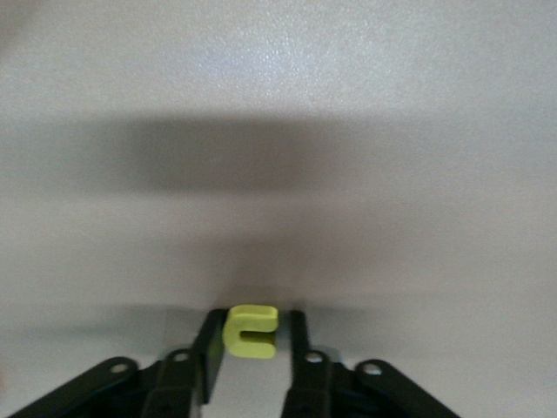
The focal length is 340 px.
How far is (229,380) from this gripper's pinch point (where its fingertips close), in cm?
3.0

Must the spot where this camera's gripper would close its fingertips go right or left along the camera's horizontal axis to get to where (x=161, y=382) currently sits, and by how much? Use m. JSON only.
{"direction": "left", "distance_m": 0.026}

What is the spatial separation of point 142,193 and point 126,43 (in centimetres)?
5.8

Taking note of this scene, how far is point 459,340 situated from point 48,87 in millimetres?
210

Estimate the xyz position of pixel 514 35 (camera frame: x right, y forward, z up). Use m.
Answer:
(0.086, 0.123, 0.064)

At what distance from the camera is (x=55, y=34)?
4.86 inches

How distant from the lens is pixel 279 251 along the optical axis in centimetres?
14.8

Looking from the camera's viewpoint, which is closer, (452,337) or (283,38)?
(283,38)

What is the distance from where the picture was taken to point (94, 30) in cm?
12.3

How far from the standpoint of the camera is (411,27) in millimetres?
122

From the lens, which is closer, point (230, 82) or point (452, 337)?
point (230, 82)

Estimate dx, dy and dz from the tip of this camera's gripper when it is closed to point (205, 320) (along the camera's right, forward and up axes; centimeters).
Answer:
(-2.2, -1.7, 1.2)

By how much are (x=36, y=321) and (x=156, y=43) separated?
139mm

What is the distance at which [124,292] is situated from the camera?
0.505 feet

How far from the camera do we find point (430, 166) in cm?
13.7

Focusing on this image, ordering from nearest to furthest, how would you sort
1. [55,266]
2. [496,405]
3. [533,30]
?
1. [533,30]
2. [55,266]
3. [496,405]

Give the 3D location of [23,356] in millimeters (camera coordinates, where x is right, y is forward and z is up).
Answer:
(-126, 164, -72)

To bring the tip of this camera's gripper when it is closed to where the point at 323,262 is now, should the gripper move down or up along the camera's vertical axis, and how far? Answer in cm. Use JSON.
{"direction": "up", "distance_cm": 3.7}

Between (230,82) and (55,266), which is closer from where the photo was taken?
(230,82)

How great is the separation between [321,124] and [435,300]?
0.096 meters

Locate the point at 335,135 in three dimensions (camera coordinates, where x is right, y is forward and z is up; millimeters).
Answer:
(22, 133, 30)

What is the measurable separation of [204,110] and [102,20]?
0.157ft

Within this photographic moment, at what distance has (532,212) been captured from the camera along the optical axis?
142 millimetres

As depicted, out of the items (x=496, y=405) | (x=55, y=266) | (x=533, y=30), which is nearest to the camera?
(x=533, y=30)

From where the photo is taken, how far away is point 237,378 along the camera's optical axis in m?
0.168

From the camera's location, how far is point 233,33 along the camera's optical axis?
12.3 centimetres

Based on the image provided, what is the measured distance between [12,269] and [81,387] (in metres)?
0.084
